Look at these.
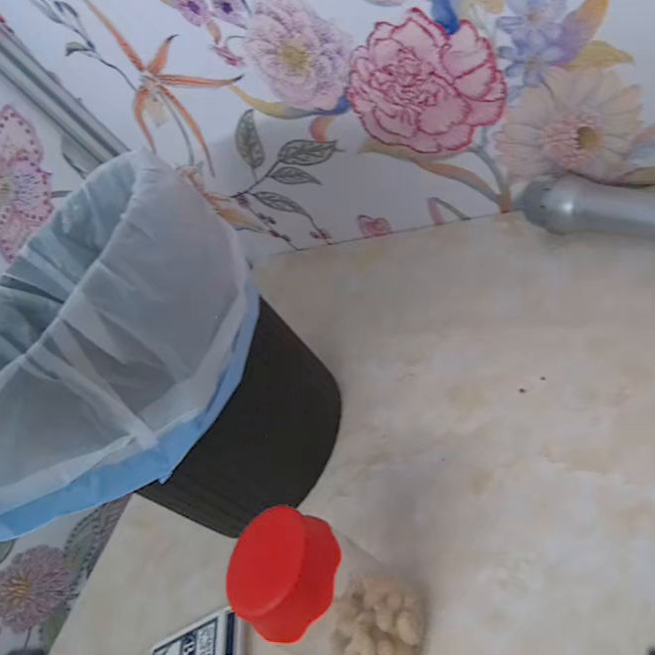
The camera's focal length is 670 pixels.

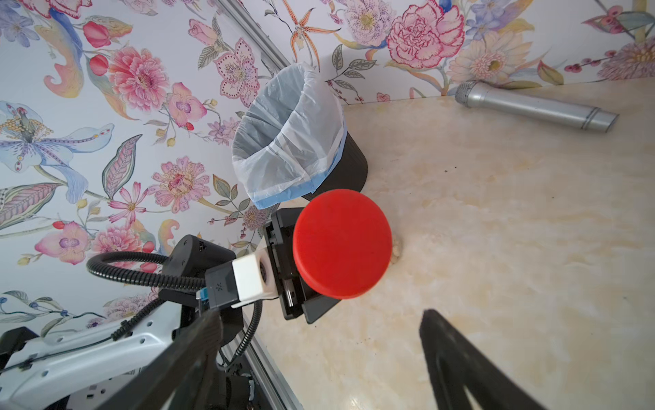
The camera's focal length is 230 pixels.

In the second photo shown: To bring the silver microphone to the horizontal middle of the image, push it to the left.
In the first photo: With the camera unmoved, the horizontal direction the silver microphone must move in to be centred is left.
